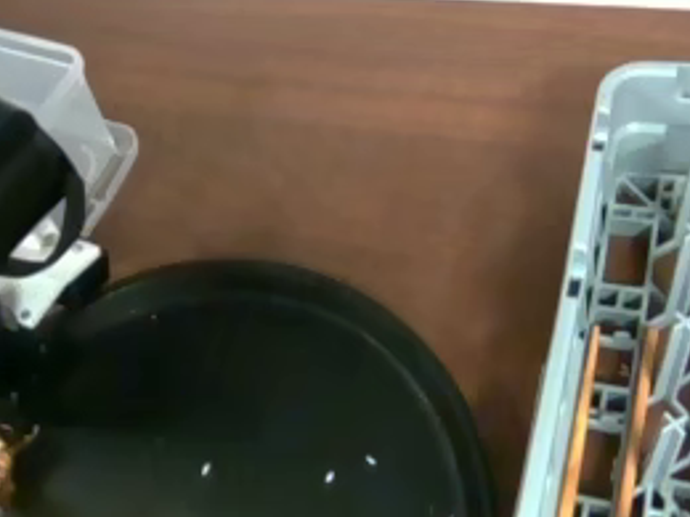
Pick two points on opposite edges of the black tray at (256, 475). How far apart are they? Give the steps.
Real span ≈ 29.8 cm
Edge pixels: (11, 509), (492, 509)
Span in pixels = 492 - 11 = 481 px
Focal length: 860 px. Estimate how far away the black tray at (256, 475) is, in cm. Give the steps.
Distance = focal length × real span / span in pixels = 860 × 29.8 / 481 = 53.3 cm
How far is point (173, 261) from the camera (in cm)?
63.7
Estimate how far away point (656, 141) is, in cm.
52.9
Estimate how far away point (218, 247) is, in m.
0.63
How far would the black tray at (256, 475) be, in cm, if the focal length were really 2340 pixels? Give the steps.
Distance = focal length × real span / span in pixels = 2340 × 29.8 / 481 = 145.0 cm
